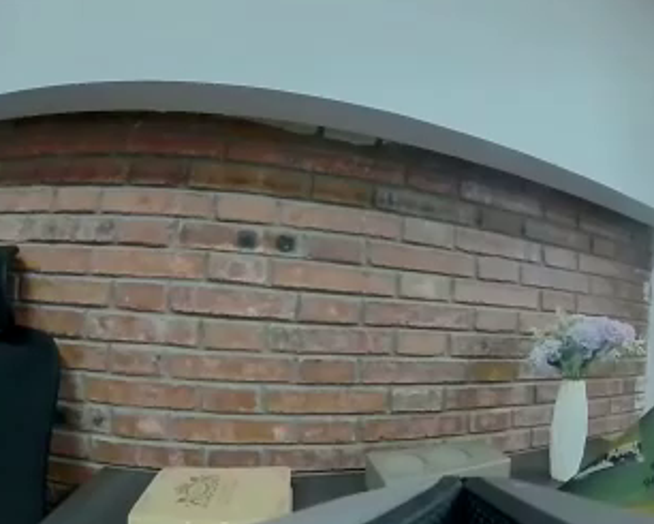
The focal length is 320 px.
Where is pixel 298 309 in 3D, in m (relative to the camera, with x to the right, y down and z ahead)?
(-0.056, 0.087, 0.630)

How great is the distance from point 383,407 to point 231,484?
0.309 meters

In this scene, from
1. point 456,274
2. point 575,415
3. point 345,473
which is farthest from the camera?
point 456,274

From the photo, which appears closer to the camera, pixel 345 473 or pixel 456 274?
pixel 345 473

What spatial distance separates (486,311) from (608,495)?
56.4 centimetres

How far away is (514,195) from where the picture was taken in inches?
27.04

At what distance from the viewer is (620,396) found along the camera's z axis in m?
0.607

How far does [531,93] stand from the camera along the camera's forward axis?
57.4 cm

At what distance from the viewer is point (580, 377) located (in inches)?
17.81

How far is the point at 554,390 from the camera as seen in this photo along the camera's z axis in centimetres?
60.9

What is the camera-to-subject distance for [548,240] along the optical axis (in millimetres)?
675

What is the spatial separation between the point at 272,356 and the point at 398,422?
28.1 cm

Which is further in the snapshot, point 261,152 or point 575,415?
point 261,152

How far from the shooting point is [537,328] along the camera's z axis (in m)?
0.637

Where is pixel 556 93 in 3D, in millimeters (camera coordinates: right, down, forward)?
(473, -414, 582)

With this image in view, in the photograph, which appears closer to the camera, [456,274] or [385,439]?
[385,439]

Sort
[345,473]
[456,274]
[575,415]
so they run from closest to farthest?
1. [575,415]
2. [345,473]
3. [456,274]

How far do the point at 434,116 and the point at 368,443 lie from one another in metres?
0.638

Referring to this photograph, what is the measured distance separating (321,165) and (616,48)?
927 mm

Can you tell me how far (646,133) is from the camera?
0.592 metres

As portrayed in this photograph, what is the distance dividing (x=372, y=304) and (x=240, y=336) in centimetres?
25.6

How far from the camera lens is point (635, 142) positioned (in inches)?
22.96

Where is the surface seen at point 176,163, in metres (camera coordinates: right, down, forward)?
(-0.301, -0.194, 0.670)
